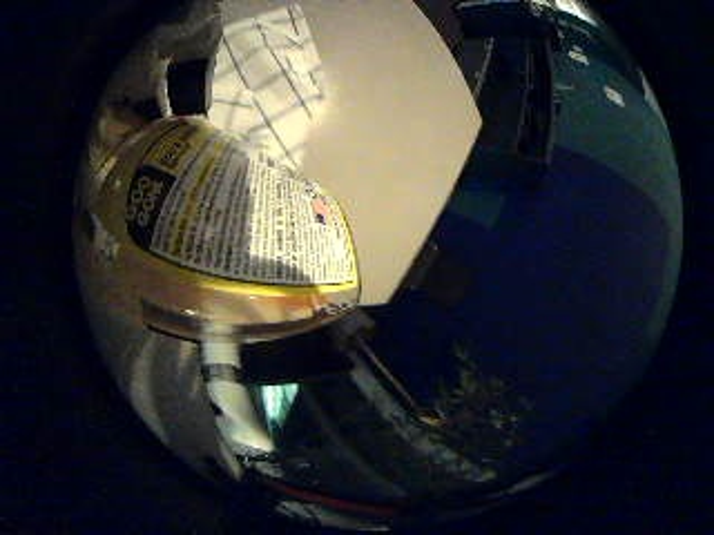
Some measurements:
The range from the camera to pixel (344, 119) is 0.272 meters.
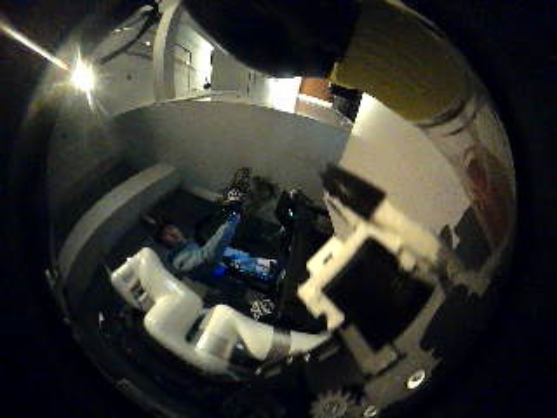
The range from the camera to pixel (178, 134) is 1.841 meters.
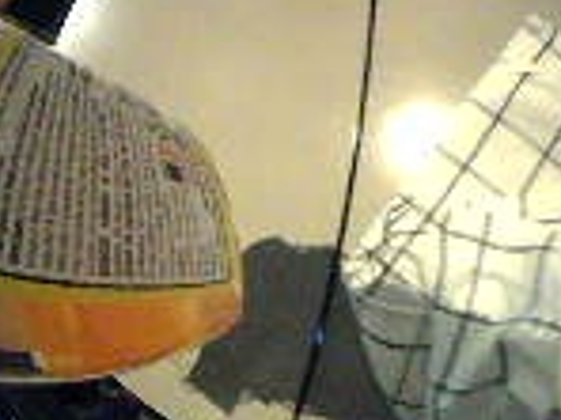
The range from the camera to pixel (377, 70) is 0.264 meters.
